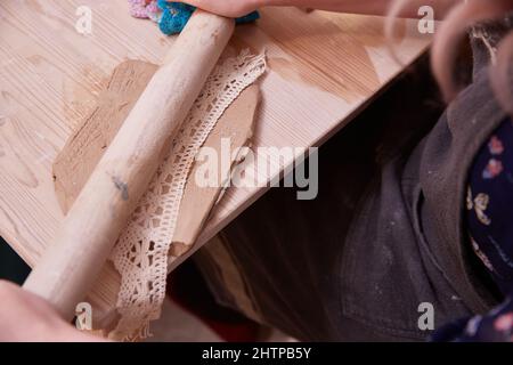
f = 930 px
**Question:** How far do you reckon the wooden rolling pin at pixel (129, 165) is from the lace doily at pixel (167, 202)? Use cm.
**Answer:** around 5 cm

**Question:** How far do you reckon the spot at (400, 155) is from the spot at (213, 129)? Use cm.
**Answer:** around 26 cm

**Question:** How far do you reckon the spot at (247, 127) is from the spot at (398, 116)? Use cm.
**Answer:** around 27 cm

